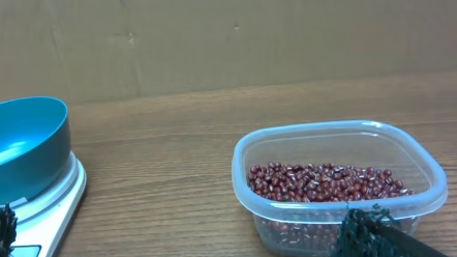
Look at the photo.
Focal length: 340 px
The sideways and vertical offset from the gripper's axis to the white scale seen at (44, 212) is 0.142 metres left and 0.181 metres down.
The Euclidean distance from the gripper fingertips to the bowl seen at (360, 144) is 0.292 metres.
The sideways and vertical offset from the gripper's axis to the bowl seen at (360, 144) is 0.176 metres right and 0.102 metres down.
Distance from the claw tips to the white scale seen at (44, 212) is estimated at 0.304 metres.
